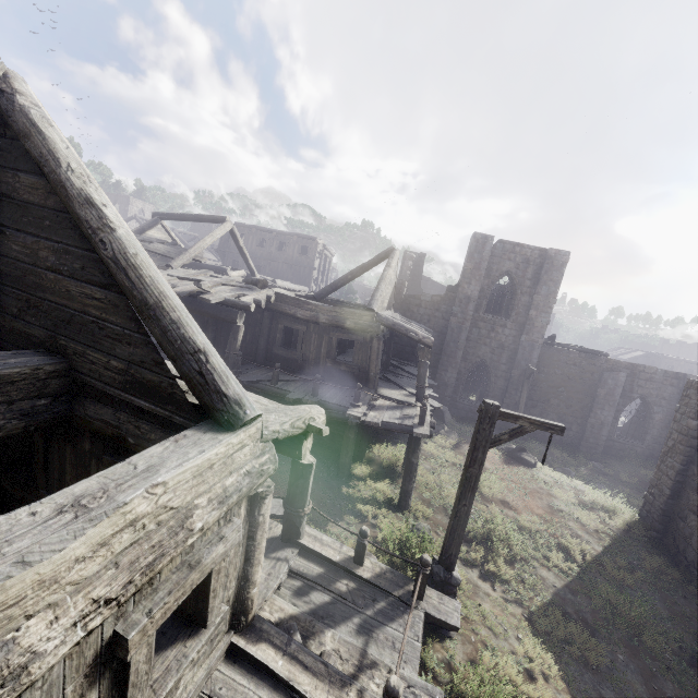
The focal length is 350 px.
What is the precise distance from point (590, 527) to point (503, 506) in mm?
2999

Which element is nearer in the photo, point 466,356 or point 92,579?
point 92,579

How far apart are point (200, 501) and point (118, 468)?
73 cm

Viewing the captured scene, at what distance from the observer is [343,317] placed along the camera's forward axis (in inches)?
550

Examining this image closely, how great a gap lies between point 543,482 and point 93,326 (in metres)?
16.8

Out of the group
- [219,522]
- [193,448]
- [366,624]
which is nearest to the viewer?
[193,448]

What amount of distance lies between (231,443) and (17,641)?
1756mm

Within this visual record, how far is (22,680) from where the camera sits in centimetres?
176

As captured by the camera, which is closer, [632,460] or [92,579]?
[92,579]

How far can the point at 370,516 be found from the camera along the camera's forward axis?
1002 centimetres

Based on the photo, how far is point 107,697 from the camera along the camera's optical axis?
2543mm

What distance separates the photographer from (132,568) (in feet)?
7.66

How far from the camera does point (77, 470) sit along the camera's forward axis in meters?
4.59

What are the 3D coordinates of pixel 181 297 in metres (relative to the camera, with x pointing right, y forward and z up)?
(-5.63, 11.74, 1.74)

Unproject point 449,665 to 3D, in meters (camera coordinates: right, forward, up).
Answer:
(1.84, 6.38, -5.79)

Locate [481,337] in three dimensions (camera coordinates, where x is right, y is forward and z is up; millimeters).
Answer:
(8887, 23406, 768)

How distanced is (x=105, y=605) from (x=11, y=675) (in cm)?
48

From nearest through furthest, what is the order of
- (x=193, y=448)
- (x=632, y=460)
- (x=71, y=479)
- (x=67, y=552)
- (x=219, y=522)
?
(x=67, y=552) → (x=193, y=448) → (x=219, y=522) → (x=71, y=479) → (x=632, y=460)

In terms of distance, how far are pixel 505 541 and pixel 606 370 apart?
54.4 ft

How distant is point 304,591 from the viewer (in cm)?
573

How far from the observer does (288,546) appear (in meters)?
6.40

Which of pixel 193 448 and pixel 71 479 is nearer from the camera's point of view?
pixel 193 448

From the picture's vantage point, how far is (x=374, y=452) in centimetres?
1504
